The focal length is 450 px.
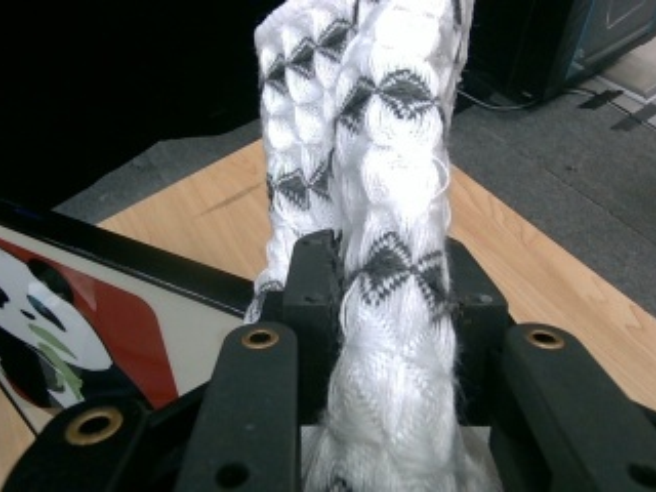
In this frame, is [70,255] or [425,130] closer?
[425,130]

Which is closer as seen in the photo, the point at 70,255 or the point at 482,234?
the point at 70,255

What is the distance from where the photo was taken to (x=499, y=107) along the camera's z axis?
1522mm

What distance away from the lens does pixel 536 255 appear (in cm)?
44.9

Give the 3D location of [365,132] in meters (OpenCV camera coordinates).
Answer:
(0.007, -0.020, 0.079)

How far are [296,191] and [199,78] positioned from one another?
1.238 meters

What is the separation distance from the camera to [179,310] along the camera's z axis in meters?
0.137

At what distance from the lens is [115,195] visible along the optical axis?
1.360m

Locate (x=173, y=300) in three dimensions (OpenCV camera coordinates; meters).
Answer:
(-0.047, 0.016, 0.136)

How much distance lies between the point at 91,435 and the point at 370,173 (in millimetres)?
56

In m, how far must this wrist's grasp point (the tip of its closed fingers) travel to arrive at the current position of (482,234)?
0.394

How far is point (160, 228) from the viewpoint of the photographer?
53.6 centimetres

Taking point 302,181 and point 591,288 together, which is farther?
point 591,288

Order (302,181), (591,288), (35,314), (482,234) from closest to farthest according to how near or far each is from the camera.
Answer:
1. (302,181)
2. (35,314)
3. (591,288)
4. (482,234)

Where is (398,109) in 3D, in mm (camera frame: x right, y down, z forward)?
(13, -24, 78)

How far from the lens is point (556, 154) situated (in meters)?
1.381

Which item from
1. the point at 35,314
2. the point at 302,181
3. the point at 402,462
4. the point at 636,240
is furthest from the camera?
the point at 636,240

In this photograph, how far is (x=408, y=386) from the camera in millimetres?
70

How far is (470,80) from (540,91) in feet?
0.920

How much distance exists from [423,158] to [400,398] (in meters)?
0.040

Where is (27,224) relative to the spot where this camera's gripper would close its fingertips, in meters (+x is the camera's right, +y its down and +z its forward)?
(-0.115, -0.014, 0.043)

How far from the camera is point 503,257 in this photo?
453mm

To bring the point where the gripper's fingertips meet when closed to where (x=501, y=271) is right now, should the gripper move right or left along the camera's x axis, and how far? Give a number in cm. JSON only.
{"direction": "right", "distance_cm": 16.3}

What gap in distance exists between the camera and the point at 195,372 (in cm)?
15.1

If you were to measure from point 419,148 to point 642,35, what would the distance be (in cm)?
201.9

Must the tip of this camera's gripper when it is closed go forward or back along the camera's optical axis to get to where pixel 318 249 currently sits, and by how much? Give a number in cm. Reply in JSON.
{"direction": "back", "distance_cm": 1.9}

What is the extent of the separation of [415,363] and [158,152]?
151.0cm
